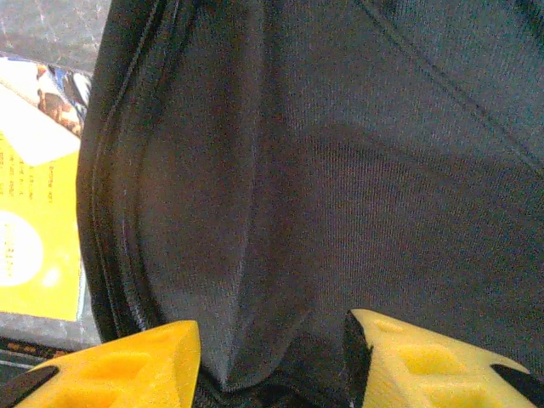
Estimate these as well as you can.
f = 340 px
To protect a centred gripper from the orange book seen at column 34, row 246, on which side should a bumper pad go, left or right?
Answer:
left
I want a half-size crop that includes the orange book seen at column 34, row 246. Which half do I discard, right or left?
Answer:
right
